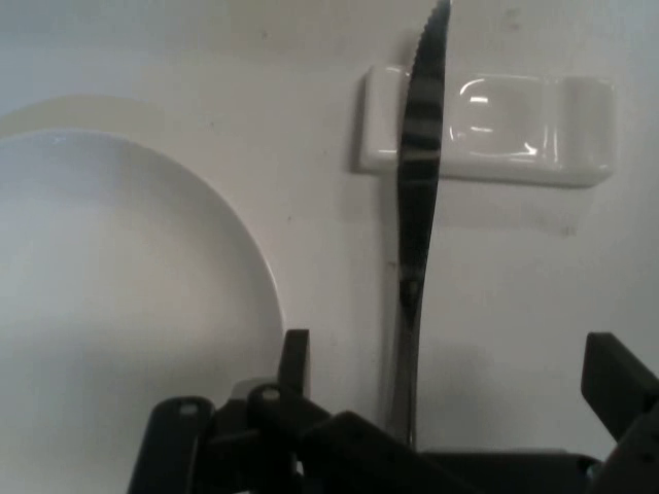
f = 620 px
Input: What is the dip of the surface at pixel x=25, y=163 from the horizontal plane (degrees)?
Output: about 29 degrees
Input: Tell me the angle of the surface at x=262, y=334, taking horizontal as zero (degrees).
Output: about 28 degrees
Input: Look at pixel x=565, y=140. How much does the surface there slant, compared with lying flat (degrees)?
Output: about 2 degrees
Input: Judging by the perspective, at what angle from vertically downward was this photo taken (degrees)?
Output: about 3 degrees
